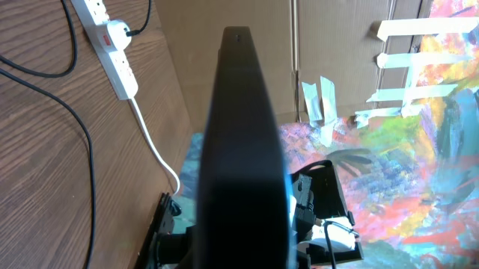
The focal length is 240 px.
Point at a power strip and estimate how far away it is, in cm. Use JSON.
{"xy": [107, 31], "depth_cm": 42.1}
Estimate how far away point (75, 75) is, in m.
0.398
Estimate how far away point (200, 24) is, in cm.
80.8
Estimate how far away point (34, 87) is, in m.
0.282
